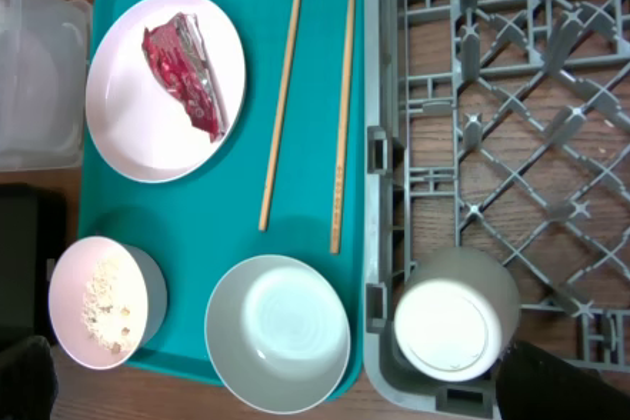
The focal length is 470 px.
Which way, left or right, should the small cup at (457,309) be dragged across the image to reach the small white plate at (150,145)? left
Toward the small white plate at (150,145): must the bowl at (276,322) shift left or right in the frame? left
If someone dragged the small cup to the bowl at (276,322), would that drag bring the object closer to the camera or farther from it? farther
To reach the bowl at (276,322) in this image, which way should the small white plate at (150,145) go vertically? down
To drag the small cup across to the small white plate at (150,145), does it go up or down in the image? up
